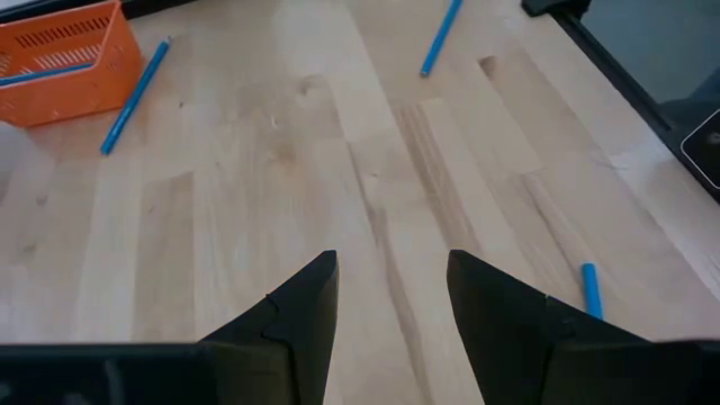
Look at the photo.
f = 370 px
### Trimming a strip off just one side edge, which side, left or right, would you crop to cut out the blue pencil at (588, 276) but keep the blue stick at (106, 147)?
right

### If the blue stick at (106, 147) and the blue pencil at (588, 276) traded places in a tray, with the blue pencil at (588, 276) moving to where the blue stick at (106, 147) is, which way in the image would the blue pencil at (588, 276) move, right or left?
left

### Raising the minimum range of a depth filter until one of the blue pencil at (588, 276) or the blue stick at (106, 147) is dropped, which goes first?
the blue pencil

